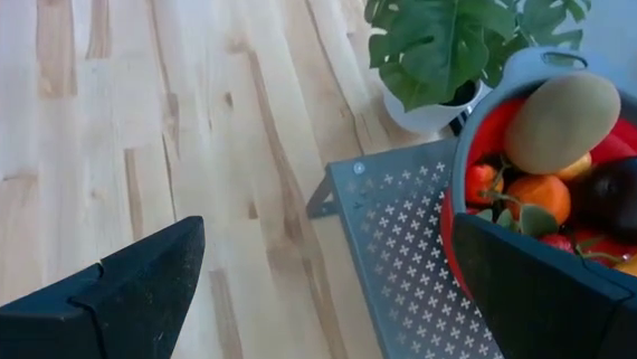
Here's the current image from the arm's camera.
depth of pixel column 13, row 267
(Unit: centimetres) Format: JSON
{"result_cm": 34.0}
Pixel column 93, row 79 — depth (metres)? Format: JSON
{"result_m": 0.420}
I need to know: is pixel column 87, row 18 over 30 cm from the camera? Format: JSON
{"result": true}
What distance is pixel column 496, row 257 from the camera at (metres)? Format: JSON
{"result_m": 0.089}
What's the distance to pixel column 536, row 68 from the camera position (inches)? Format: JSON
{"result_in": 9.7}
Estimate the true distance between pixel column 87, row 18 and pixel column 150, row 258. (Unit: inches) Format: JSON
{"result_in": 19.9}
